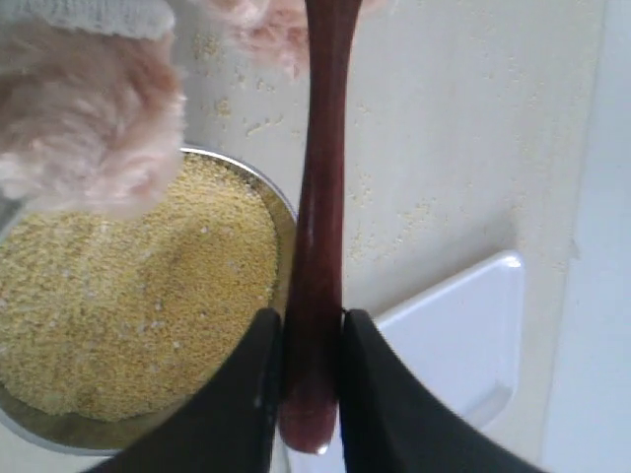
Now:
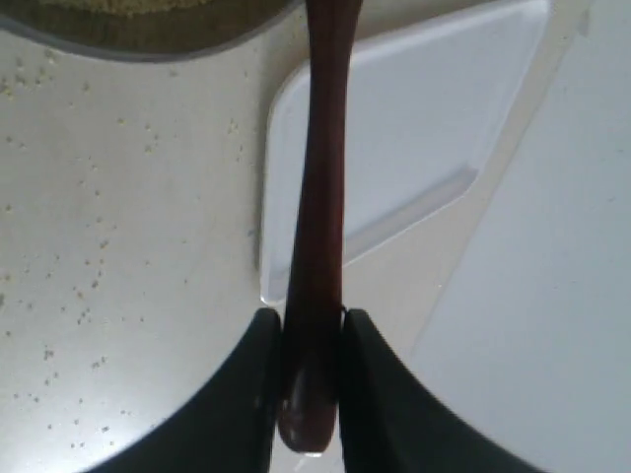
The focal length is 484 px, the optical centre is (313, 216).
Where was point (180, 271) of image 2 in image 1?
out of view
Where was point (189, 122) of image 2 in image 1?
hidden
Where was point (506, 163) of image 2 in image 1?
[554, 369]
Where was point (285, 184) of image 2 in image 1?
hidden
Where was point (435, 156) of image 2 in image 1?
[461, 385]
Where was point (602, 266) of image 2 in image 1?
out of view
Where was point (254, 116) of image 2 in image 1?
hidden
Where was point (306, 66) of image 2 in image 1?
hidden
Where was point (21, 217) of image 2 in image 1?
out of view
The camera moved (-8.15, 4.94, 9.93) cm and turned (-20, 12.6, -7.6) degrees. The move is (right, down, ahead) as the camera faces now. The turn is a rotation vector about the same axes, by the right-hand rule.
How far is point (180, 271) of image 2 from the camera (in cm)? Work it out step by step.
Match in image 1: out of view, so can't triangulate
Depth by eye ≈ 28.0 cm
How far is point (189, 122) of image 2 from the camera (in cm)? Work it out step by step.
Match in image 1: hidden, so can't triangulate
Depth by eye ≈ 22.3 cm
